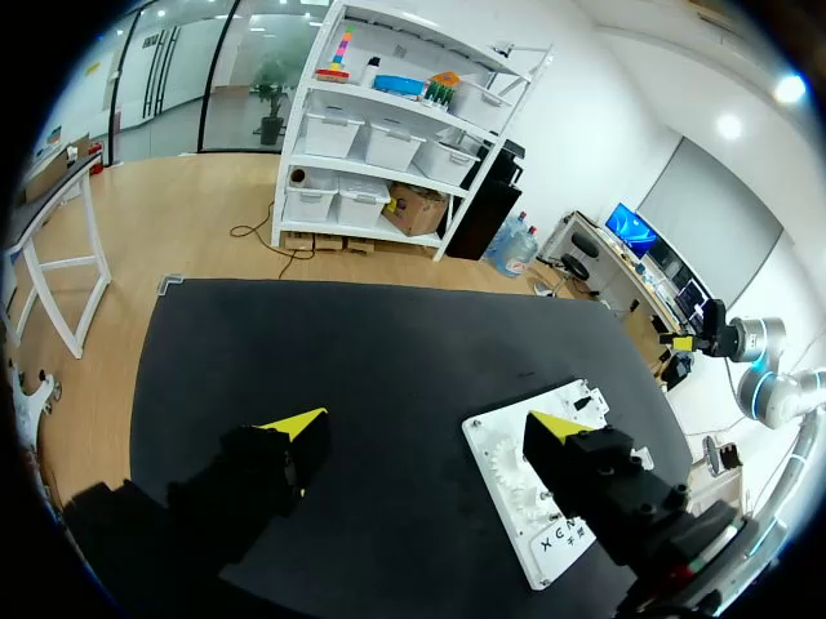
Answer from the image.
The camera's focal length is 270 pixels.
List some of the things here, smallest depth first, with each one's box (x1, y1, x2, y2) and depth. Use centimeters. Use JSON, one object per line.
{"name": "white gear board", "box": [462, 379, 608, 591], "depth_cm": 38.2}
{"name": "white metal shelf", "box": [308, 80, 498, 142], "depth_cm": 89.5}
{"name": "blue plastic bowl", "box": [373, 75, 425, 95], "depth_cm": 94.4}
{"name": "white plastic storage bin", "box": [305, 106, 364, 157], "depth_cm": 103.4}
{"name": "white plastic storage bin", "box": [449, 80, 512, 132], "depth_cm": 107.5}
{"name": "white plastic storage bin", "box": [365, 119, 426, 172], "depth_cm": 116.3}
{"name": "white metal shelf", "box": [288, 137, 467, 197], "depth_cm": 118.5}
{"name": "white plastic storage bin", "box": [285, 170, 338, 222], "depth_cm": 128.5}
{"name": "white plastic storage bin", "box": [414, 139, 480, 186], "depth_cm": 128.7}
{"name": "white plastic storage bin", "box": [338, 174, 390, 228], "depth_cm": 137.5}
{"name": "cardboard box", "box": [315, 233, 343, 251], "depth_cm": 149.5}
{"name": "cardboard box", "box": [382, 182, 448, 236], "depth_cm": 153.0}
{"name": "white metal shelf", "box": [281, 208, 441, 248], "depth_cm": 159.5}
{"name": "black office chair", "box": [534, 232, 599, 297], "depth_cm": 186.2}
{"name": "large water bottle", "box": [483, 211, 527, 260], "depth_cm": 196.9}
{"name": "large water bottle", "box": [494, 226, 538, 277], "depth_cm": 197.3}
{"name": "computer monitor", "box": [607, 204, 658, 259], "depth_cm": 218.9}
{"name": "white desk", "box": [542, 211, 687, 333], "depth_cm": 232.4}

